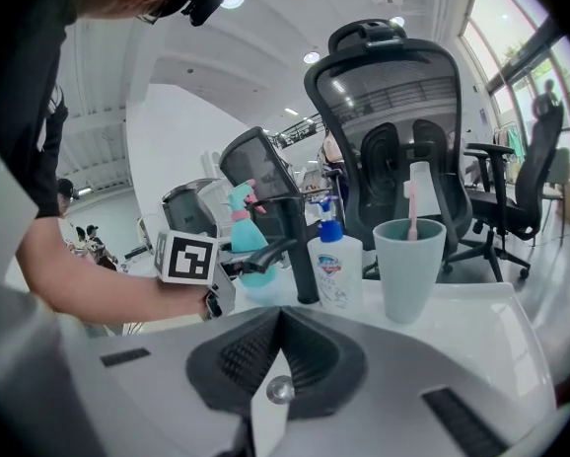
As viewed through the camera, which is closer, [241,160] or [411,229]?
[411,229]

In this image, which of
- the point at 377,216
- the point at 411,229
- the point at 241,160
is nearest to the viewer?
the point at 411,229

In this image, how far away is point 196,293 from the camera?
0.18 m

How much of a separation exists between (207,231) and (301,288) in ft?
4.44

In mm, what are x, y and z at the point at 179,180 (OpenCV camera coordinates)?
(-1702, -801, 2076)

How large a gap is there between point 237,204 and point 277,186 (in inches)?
19.66

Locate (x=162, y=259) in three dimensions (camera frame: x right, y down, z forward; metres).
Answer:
(-0.150, 0.037, 0.149)

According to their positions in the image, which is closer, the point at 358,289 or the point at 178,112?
the point at 358,289

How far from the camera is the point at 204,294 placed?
0.603 ft

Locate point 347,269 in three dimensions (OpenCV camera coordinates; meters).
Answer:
(0.076, 0.050, 0.169)

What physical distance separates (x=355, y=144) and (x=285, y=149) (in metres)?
6.08

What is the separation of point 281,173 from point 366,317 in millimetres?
621

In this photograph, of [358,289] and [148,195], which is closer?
[358,289]

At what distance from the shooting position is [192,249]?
170 millimetres

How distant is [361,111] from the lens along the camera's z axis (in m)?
0.37

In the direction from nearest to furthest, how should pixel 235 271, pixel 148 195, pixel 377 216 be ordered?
pixel 235 271, pixel 377 216, pixel 148 195

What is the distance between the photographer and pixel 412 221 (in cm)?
15.6

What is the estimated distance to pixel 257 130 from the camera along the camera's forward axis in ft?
1.80

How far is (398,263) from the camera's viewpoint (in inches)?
5.10

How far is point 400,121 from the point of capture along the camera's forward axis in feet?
1.11

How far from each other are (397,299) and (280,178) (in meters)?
0.65

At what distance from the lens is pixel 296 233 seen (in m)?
0.22

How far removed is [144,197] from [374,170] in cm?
212.3
